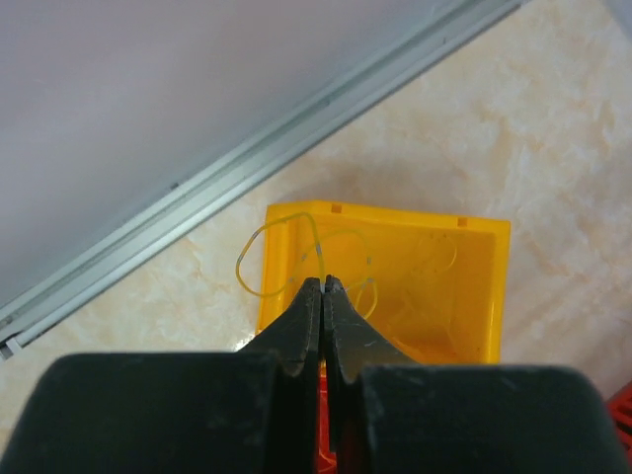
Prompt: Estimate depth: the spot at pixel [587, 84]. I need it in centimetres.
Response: Close to 34.9 cm.

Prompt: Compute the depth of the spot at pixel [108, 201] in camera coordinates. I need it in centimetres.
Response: I'd say 32.0 cm.

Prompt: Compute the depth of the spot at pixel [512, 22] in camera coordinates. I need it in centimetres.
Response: Approximately 34.9 cm.

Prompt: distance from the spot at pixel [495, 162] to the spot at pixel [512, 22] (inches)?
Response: My estimate is 5.1 in.

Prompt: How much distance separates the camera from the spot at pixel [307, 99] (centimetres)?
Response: I'd estimate 37.6 cm.

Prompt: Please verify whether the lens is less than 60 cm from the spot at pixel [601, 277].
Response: yes

